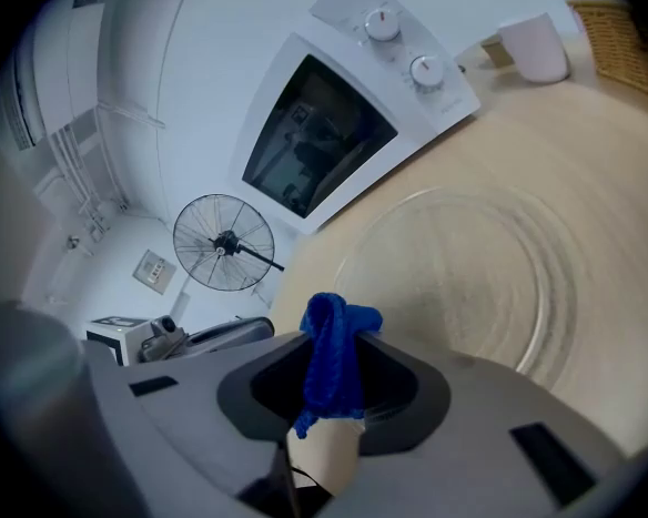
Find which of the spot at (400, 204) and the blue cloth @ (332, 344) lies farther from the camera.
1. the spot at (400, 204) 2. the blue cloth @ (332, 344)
1.
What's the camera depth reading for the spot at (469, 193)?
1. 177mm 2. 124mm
2.
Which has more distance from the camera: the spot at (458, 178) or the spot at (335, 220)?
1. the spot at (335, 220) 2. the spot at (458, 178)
1.
